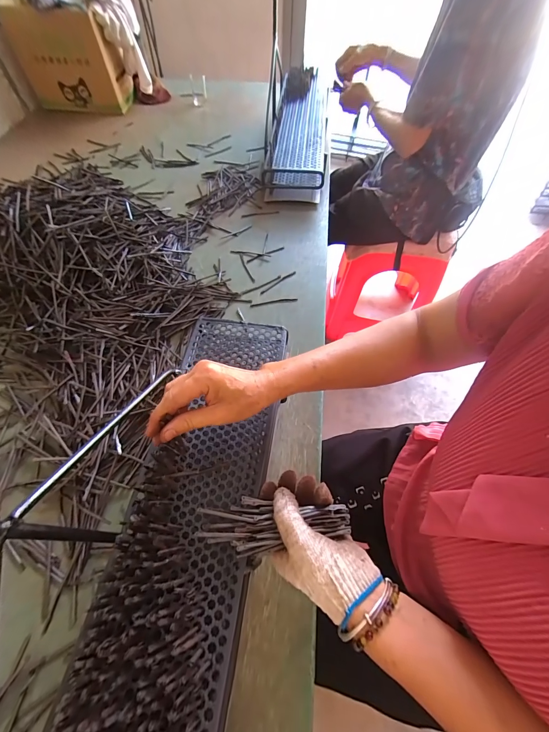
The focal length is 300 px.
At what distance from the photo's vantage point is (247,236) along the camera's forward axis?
721mm

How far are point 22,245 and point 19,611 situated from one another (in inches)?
22.79

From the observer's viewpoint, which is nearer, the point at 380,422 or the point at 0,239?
the point at 0,239

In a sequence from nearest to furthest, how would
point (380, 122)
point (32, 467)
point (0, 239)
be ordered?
point (32, 467)
point (0, 239)
point (380, 122)

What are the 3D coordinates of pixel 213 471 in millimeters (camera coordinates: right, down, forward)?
(-72, 125, 356)

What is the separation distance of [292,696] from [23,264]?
77.4cm

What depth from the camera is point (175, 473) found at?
35.0 centimetres

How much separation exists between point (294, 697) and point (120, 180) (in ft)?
3.721

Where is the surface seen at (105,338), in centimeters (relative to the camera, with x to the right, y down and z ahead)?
(-29.5, -4.7, 52.2)

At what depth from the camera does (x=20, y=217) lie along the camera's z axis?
1.803 ft

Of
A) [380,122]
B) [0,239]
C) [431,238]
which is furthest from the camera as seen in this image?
[431,238]

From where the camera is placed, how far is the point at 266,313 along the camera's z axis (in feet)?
1.948

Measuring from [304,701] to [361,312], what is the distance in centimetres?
135.0

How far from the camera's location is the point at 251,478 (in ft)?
1.157

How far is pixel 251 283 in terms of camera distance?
2.094ft

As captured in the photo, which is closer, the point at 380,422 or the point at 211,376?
the point at 211,376

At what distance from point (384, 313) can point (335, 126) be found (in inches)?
55.89

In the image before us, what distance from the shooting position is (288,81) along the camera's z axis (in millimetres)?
1055

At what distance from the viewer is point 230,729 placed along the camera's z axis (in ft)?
0.994

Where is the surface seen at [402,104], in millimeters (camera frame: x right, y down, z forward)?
(480, -982, 1124)

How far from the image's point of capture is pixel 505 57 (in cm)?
60.3

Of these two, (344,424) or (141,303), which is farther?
(344,424)

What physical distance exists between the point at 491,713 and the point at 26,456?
0.592 m
